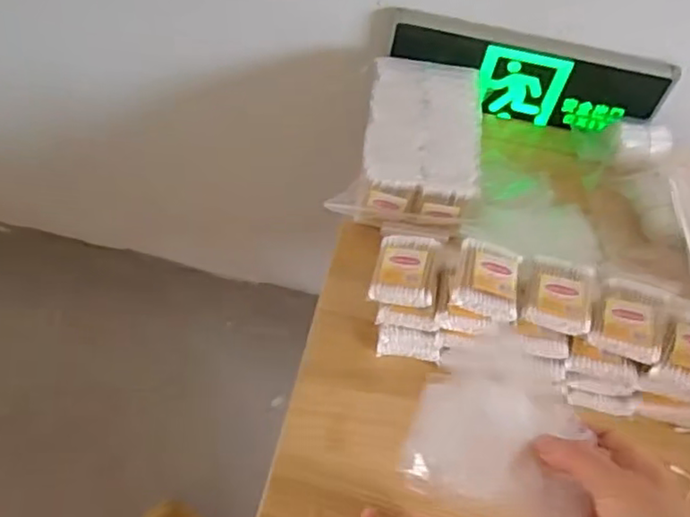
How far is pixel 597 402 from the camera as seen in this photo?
0.59 metres

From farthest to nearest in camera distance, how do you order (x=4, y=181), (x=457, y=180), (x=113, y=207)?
1. (x=113, y=207)
2. (x=4, y=181)
3. (x=457, y=180)

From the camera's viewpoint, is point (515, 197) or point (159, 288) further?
point (159, 288)

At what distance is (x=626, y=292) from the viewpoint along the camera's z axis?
22.80 inches

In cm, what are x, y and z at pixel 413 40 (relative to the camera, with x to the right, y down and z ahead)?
(8.3, -26.5, 78.2)

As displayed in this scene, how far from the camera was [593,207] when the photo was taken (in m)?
0.73

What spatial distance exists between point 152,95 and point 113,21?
202mm

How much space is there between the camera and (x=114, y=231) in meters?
1.74

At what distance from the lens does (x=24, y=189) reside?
158.7 cm

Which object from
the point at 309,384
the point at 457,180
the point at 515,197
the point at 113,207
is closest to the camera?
the point at 309,384

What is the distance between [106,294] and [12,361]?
0.670 ft

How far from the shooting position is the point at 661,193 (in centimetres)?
73.0

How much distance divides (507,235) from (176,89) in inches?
50.52

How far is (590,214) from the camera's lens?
729 mm

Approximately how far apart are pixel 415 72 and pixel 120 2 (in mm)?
1138

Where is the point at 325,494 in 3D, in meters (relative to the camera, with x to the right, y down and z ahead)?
(-0.016, 0.194, 0.525)

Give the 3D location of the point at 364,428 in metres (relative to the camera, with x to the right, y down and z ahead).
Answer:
(0.017, 0.147, 0.556)

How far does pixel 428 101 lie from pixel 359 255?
0.20 metres

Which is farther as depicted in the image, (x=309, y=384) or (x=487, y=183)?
(x=487, y=183)

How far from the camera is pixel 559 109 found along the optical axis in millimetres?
820

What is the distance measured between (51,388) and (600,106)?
1028 mm

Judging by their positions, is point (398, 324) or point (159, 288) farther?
point (159, 288)

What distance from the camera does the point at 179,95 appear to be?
1735mm
